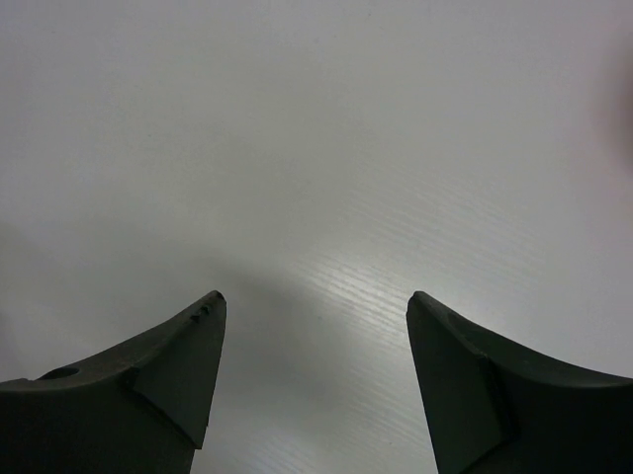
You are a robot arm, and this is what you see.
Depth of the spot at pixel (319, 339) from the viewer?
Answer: 259 millimeters
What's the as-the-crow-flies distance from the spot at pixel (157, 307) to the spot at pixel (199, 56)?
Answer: 186 millimeters
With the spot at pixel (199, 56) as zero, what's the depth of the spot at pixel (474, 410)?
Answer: -204 millimeters
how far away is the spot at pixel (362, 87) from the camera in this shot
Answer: 289 millimeters
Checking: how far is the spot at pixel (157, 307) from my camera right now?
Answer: 259 millimeters
